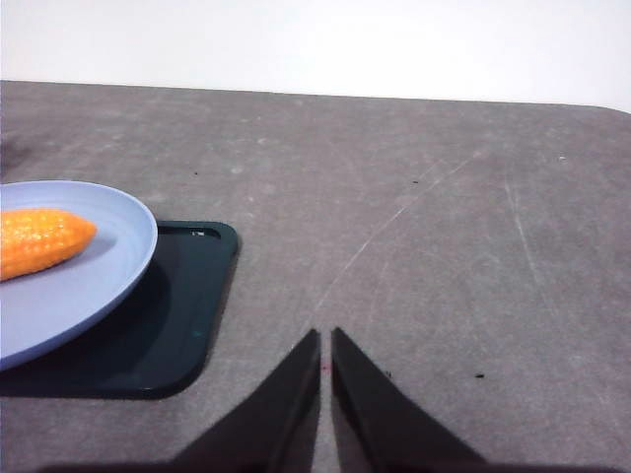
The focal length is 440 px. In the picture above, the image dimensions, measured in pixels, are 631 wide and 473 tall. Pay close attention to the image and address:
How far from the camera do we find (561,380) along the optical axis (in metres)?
0.263

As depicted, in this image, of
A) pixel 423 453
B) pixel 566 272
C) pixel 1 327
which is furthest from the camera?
pixel 566 272

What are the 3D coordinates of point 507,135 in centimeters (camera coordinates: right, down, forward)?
(24.8, -13.5, 60.2)

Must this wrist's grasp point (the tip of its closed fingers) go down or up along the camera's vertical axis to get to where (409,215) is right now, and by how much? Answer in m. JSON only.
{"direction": "up", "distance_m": 0.048}

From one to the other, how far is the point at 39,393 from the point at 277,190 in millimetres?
261

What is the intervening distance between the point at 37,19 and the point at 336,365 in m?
0.755

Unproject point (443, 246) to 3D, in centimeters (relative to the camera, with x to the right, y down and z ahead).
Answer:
(10.0, 1.0, 37.2)

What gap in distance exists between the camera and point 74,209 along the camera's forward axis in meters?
0.365

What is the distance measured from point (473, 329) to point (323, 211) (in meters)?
0.174

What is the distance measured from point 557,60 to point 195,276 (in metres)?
0.639

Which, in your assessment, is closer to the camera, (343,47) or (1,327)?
(1,327)

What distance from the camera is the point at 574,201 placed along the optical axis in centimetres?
45.2

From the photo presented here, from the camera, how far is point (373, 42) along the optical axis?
0.657 metres

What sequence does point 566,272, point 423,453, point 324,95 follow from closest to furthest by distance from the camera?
1. point 423,453
2. point 566,272
3. point 324,95

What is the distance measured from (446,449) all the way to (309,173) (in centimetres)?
41.9

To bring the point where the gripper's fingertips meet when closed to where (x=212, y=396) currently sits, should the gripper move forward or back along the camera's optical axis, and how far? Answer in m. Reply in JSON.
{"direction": "forward", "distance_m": 0.118}

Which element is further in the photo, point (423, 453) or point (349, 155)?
point (349, 155)

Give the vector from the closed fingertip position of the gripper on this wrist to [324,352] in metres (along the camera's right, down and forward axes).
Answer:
(0.000, 0.042, 0.148)

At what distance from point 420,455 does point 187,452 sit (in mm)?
35

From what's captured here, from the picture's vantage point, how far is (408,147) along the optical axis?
55.0 cm

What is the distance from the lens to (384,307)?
1.009 feet

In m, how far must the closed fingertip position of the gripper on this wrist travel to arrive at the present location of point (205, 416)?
0.141

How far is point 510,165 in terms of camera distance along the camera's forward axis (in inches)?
20.41

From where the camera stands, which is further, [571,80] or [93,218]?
[571,80]

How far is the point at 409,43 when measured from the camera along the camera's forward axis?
659mm

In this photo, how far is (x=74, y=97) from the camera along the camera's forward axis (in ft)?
2.084

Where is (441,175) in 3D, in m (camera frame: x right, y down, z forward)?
(0.129, -0.065, 0.486)
